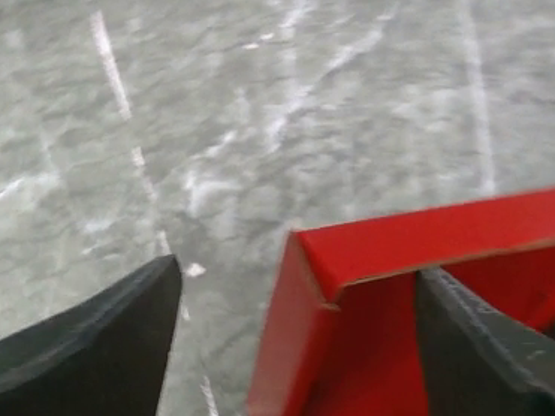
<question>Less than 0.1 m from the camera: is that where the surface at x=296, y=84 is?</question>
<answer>no</answer>
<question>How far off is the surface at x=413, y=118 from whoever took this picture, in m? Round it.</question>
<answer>0.30 m</answer>
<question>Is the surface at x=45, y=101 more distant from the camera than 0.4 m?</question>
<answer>no</answer>
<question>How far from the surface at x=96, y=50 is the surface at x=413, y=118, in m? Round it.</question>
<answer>0.16 m</answer>
